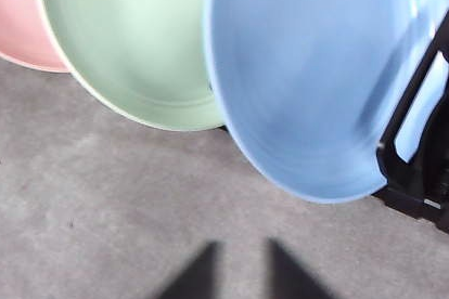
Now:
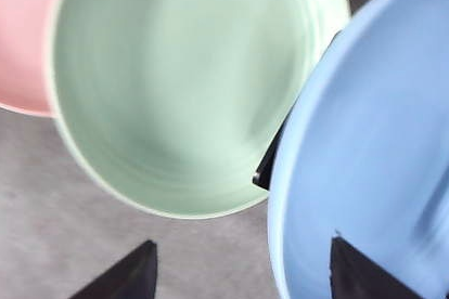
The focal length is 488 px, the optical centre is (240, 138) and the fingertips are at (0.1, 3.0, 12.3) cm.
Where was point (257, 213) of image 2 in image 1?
[222, 152]
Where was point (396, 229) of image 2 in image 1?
[338, 121]
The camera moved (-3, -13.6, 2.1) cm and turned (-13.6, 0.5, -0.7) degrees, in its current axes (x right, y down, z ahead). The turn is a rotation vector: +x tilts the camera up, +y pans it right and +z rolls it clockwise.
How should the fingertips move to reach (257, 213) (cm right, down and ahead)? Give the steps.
Match in image 1: (222, 152)
Lens distortion: small
Corrected for the turn = (222, 152) rotated by (13.6, -0.5, 0.7) degrees = (218, 34)
Shift in y = 34 - 213 = -179 px
Pixels from centre = 34 - 138 = -104 px
Depth = (focal length * move down - pixels from centre * move ahead) / shift = (488 * (-13.6) - (-104) * 2.1) / (-179) = (-6636.8 - (-218.4)) / (-179) = -6418.4 / (-179) = 35.9 cm
Right of the camera = (x - centre x) * depth / focal length = (257 - 240) * 35.9 / 488 = 1.3 cm
Down from the camera = (y - centre y) * depth / focal length = (213 - 138) * 35.9 / 488 = 5.5 cm
Offset = (right, down, depth) - fingertips = (1.3, 5.5, 35.9) - (0.1, 3.0, 12.3) = (1.2, 2.5, 23.6) cm
Between the fingers? no
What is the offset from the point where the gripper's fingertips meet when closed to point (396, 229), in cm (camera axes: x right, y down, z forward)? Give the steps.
Match in image 1: (338, 121)
Lens distortion: small
Corrected for the turn = (338, 121) rotated by (13.6, -0.5, 0.7) degrees = (338, 3)
Shift in y = 3 - 229 = -226 px
Pixels from centre = 3 - 138 = -135 px
Depth = (focal length * move down - pixels from centre * move ahead) / shift = (488 * (-13.6) - (-135) * 2.1) / (-226) = (-6636.8 - (-283.5)) / (-226) = -6353.3 / (-226) = 28.1 cm
Right of the camera = (x - centre x) * depth / focal length = (396 - 240) * 28.1 / 488 = 9.0 cm
Down from the camera = (y - centre y) * depth / focal length = (229 - 138) * 28.1 / 488 = 5.2 cm
Offset = (right, down, depth) - fingertips = (9.0, 5.2, 28.1) - (0.1, 3.0, 12.3) = (8.9, 2.2, 15.8) cm
Between the fingers? no
